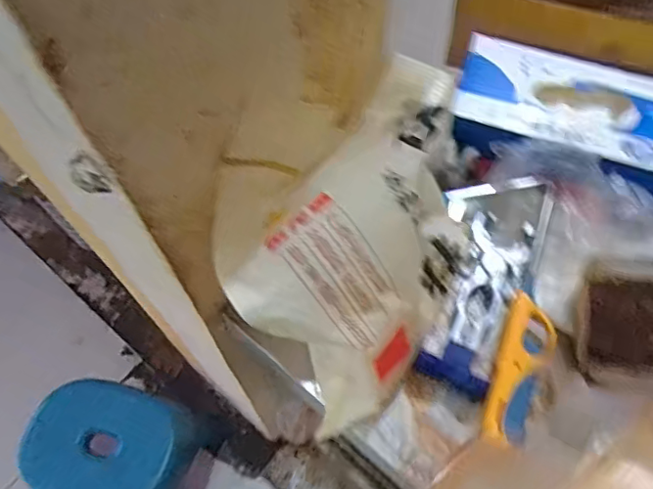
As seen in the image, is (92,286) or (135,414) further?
(92,286)

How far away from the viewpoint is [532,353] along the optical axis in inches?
20.16

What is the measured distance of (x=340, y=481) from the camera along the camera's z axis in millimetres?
1188

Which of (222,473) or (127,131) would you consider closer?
(127,131)

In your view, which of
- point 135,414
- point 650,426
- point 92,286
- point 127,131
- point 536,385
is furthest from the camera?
point 92,286

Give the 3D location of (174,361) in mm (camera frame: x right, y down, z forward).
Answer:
(-342, 265, 1313)

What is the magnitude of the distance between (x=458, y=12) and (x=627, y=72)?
0.192 meters

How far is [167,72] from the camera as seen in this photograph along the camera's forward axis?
1.040ft

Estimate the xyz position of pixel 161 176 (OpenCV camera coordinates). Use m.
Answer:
(-0.100, -0.041, 0.352)

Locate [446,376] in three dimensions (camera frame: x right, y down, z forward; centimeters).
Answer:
(10.9, 11.9, 51.1)

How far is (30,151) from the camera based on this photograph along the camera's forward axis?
24.27 inches

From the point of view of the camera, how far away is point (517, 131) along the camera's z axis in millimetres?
553

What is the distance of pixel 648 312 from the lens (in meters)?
0.515

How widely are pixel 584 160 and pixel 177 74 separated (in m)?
0.392

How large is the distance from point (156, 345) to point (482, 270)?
95.5 cm

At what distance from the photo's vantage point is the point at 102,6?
0.255 m

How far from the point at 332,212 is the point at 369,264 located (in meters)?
0.045

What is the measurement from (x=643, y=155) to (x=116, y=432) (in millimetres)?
969

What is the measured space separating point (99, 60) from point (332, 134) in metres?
0.220

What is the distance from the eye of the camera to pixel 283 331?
40.2 centimetres

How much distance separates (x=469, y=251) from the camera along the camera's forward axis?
0.547m

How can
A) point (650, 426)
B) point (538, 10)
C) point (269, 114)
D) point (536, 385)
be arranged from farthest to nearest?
point (538, 10)
point (536, 385)
point (650, 426)
point (269, 114)
